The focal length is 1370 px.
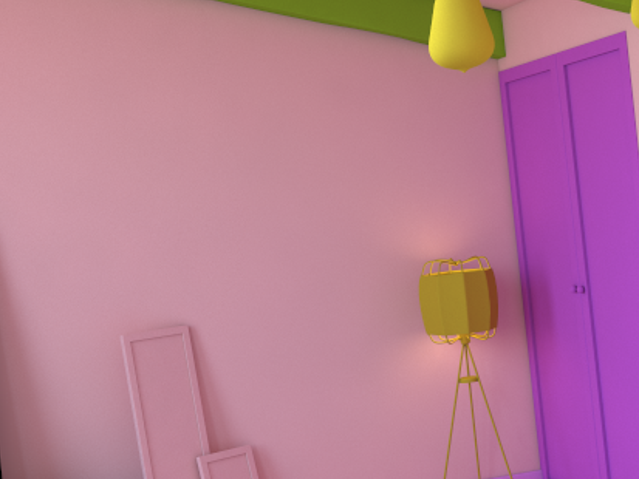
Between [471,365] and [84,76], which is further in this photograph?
[471,365]

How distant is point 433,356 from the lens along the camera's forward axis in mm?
8246

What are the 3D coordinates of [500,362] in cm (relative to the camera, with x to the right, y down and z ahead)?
(111, 75, 836)

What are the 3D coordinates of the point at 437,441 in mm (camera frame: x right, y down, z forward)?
(708, 1212, 8248)

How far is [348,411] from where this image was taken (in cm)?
811

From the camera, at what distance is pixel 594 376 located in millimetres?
7526

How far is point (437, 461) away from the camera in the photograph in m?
8.25

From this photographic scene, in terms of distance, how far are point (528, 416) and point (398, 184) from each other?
1.65 m

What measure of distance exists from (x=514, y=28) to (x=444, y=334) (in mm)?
1870

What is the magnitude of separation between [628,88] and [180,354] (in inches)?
114

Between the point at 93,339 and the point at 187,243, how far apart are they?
0.75m

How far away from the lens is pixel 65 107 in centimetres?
771

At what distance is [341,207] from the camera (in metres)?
8.11

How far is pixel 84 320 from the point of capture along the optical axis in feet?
25.4

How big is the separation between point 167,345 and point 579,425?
2390mm

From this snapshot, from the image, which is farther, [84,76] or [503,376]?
[503,376]

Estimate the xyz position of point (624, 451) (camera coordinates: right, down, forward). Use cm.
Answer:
(164, 114, 733)

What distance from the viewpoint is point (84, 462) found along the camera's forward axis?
7729 millimetres

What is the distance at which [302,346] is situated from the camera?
26.4 feet

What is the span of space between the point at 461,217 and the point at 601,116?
140cm

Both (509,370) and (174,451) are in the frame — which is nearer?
(174,451)
